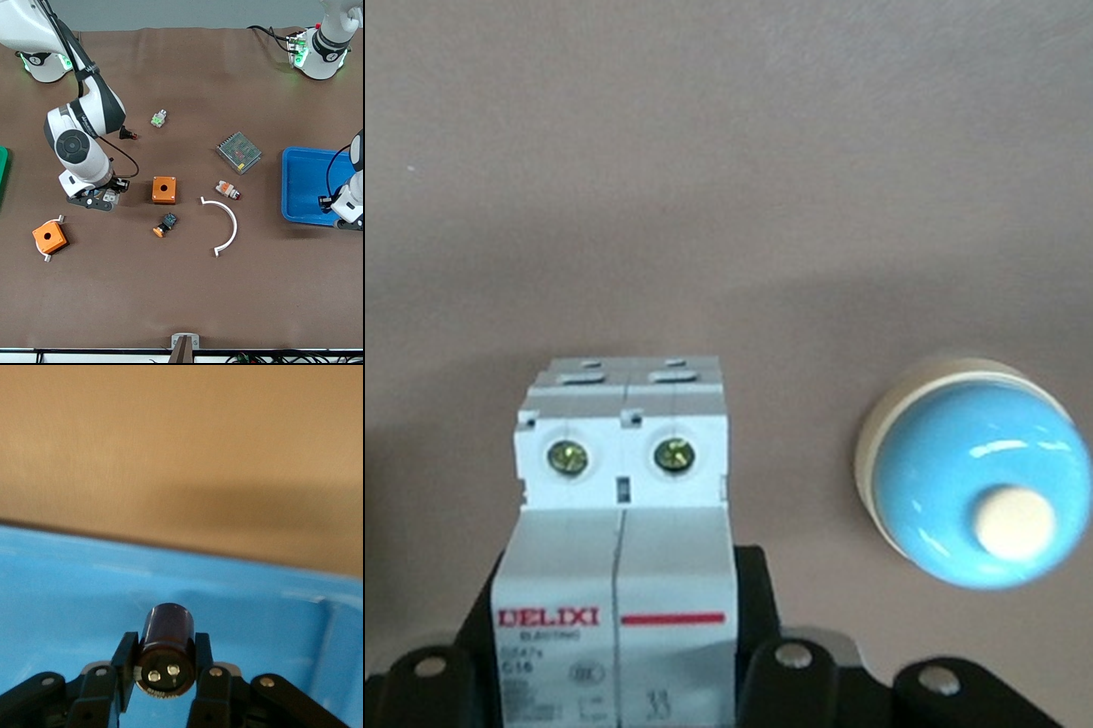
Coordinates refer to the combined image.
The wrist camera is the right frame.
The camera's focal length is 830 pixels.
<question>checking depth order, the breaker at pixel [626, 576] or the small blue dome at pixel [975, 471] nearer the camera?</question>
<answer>the breaker</answer>
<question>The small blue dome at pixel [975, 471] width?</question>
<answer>about 6.3 centimeters</answer>
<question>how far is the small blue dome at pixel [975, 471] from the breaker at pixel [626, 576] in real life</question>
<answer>about 12.5 centimeters</answer>
